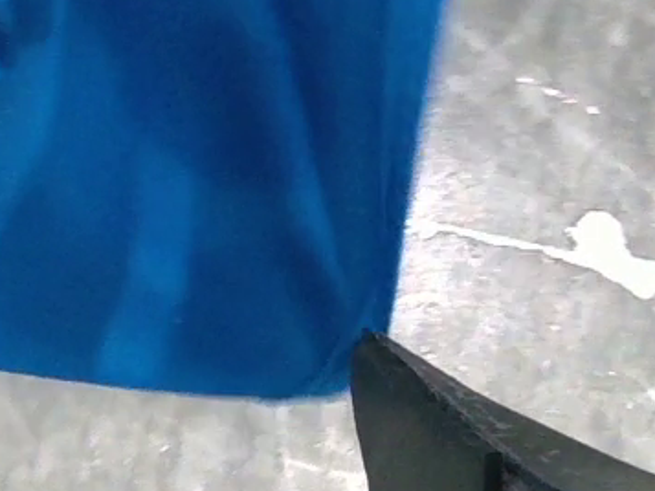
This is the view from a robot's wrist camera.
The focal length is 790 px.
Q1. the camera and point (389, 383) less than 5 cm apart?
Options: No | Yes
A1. No

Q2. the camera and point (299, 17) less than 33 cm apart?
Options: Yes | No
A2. Yes

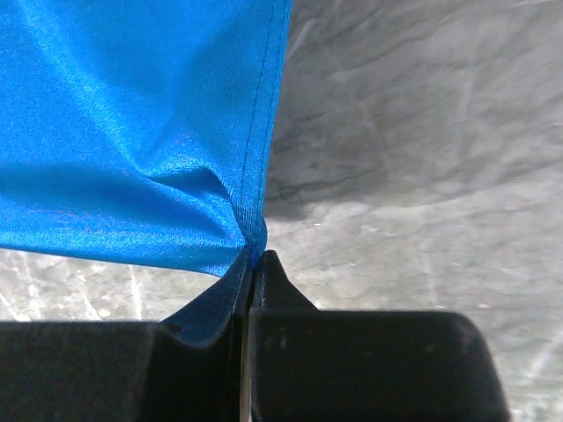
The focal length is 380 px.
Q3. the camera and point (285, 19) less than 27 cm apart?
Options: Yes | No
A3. Yes

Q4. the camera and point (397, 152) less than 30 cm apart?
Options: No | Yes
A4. Yes

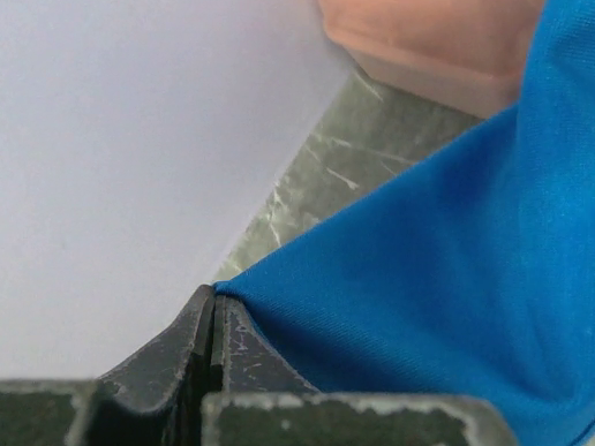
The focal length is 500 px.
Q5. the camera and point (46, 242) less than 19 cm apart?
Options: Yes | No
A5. No

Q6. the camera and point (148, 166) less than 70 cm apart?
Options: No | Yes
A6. Yes

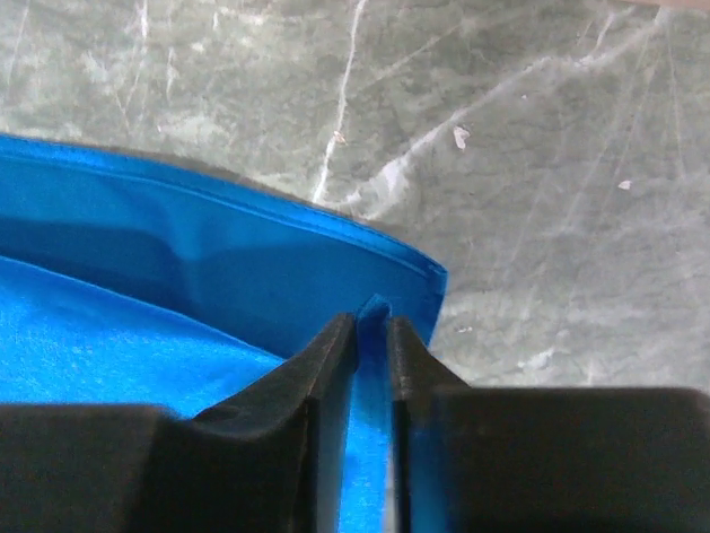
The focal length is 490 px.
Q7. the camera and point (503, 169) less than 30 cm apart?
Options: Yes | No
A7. Yes

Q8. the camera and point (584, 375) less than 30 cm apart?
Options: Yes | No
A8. Yes

